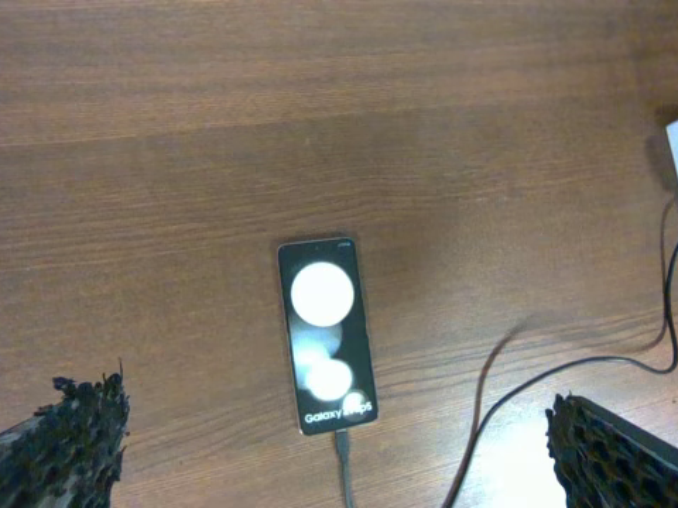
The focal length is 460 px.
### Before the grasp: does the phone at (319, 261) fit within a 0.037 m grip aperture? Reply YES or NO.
NO

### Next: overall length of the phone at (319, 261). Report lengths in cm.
approximately 16.5 cm

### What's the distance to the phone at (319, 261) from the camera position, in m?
approximately 0.407 m

